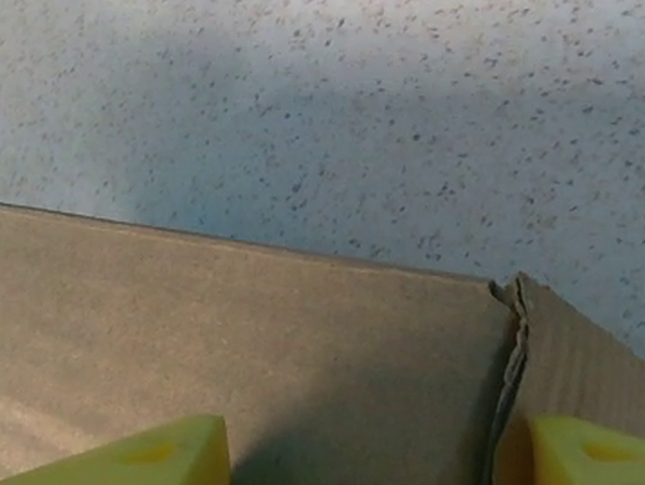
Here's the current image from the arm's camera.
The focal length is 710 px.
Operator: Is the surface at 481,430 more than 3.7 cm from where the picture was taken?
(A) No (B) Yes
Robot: B
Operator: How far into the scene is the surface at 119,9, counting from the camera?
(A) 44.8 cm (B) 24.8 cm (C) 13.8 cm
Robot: A
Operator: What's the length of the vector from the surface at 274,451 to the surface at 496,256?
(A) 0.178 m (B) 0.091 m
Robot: A
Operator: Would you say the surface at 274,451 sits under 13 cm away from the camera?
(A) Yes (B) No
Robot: A
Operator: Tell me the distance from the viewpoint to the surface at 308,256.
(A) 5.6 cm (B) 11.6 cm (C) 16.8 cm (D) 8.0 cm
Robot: B
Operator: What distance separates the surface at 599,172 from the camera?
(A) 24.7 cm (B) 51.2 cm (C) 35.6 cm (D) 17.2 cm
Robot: A
